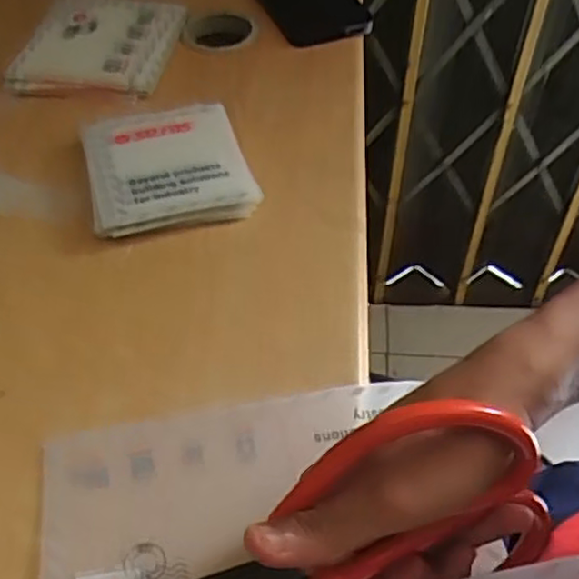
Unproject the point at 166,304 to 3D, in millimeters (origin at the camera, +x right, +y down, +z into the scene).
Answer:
(-73, 9, 408)

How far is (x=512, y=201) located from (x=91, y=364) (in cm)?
102.1

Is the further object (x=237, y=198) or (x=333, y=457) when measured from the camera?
(x=237, y=198)

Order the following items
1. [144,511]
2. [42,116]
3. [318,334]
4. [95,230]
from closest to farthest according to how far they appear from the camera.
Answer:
1. [144,511]
2. [318,334]
3. [95,230]
4. [42,116]

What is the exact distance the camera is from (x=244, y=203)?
0.446 metres

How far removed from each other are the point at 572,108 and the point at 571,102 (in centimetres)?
1.1

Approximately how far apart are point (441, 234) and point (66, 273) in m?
1.046

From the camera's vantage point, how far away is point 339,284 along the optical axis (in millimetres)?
416

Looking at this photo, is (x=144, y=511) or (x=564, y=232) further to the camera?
(x=564, y=232)

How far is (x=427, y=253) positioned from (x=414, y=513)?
48.14 inches

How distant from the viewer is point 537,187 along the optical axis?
1.229m

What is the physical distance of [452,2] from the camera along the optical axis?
1.041 meters

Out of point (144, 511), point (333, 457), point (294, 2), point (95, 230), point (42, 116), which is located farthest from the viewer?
point (294, 2)

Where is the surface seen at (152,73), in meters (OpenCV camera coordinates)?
(-0.107, -0.167, 0.550)

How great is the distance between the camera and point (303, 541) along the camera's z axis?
235 mm

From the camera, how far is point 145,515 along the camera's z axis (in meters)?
0.312

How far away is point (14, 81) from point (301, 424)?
37.7 centimetres

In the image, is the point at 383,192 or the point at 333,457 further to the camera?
the point at 383,192

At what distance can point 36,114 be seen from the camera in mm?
529

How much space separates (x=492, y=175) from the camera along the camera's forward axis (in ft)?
3.970

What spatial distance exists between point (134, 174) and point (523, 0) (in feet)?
2.468

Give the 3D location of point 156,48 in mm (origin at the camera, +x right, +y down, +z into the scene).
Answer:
(-107, -192, 571)

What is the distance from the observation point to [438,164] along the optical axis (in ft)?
3.942
